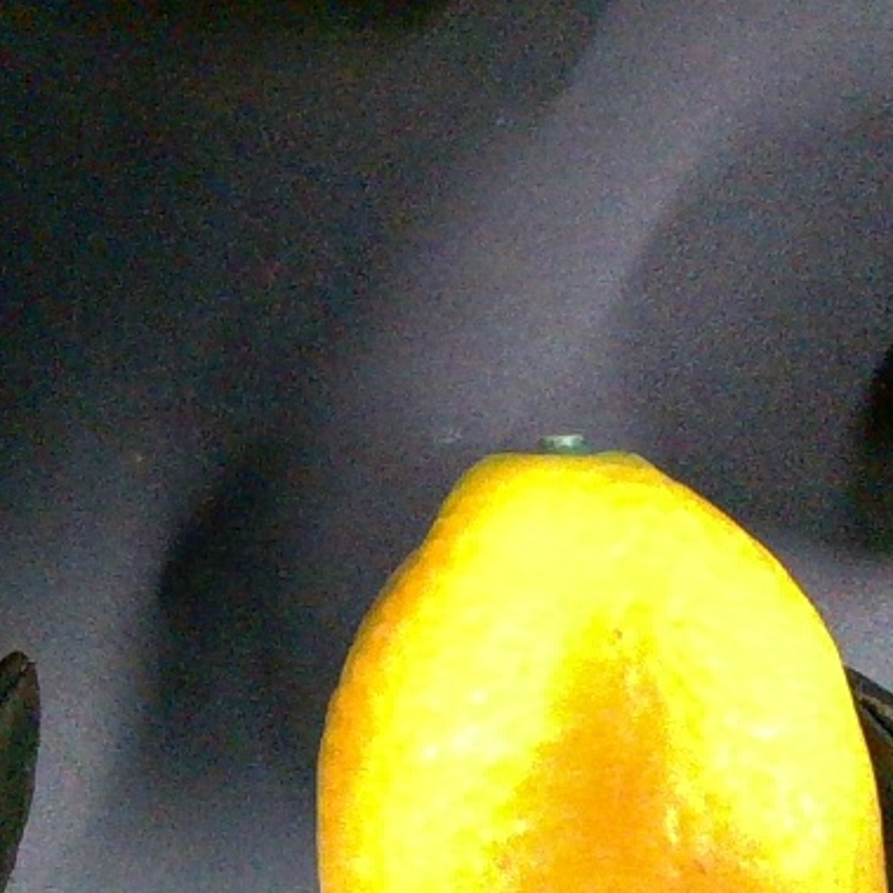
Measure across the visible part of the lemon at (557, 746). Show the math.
Physical size ~ 4.7 cm
Edges: (321, 746), (865, 746)
Apparent size = 865 - 321 = 544 px
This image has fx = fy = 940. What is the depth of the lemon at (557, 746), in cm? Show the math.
Depth = focal length * physical size / apparent size = 940 * 4.7 / 544 = 8.1 cm
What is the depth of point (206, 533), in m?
0.125
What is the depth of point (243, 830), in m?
0.126
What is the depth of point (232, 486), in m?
0.124
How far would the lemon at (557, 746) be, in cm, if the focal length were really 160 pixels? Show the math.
Depth = focal length * physical size / apparent size = 160 * 4.7 / 544 = 1.4 cm
